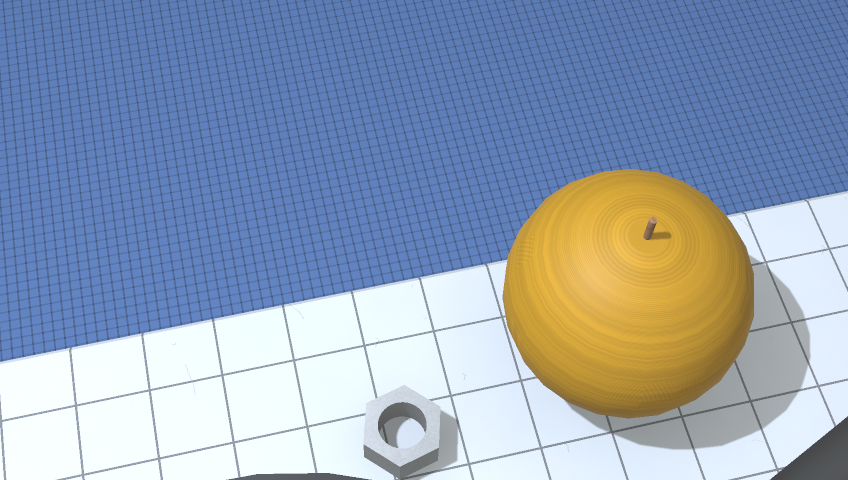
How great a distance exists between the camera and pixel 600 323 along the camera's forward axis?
375 mm

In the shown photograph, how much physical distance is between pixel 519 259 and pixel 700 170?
1.037 metres

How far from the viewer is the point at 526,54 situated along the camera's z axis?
1469mm

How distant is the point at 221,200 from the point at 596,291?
1026 mm

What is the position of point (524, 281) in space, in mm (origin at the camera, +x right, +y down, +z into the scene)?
(33, 13, 393)

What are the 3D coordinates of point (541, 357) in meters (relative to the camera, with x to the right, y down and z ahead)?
(0.038, 0.038, 0.393)

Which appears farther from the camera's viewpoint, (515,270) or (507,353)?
(507,353)

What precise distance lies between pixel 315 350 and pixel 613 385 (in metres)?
0.116

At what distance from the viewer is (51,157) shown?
54.51 inches

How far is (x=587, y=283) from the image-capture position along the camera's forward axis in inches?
14.84

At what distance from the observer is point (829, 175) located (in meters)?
1.392

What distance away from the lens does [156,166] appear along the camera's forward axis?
4.531 ft

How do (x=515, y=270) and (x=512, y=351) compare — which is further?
(x=512, y=351)

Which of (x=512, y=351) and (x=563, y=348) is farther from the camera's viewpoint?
(x=512, y=351)

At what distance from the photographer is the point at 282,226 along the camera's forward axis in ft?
4.414

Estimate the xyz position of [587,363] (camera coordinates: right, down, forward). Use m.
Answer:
(0.051, 0.039, 0.381)

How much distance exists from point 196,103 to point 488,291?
3.372ft

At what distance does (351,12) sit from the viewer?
1.496 m

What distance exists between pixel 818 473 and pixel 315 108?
117.2 centimetres

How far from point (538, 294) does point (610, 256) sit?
0.027 metres

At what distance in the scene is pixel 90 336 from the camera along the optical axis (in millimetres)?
1276
